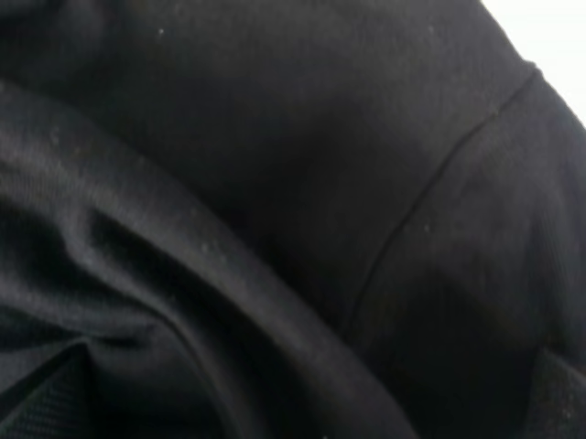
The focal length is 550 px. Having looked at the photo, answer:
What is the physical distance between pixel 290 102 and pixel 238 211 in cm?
2.5

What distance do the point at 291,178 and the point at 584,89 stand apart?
0.197 feet

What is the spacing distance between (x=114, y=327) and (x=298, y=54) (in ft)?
0.217

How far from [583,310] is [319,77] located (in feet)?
0.233

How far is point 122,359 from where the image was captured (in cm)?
10.9

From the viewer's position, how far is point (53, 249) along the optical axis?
11.1cm

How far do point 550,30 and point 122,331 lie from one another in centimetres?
10.0

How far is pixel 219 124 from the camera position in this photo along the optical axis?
0.382 ft

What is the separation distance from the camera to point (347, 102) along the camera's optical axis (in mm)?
115

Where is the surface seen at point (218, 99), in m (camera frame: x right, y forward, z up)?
(-0.015, 0.116, 0.026)

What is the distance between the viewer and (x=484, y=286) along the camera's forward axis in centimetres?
11.3

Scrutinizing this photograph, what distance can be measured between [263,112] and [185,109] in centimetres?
1.7

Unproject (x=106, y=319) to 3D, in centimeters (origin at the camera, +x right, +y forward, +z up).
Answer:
(-3.6, 10.7, -1.9)

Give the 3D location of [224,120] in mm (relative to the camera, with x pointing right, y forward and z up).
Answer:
(-14, 116, 22)

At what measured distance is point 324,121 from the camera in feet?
0.377

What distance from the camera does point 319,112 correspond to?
115mm

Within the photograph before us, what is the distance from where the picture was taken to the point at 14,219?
110 mm

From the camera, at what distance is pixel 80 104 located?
116mm
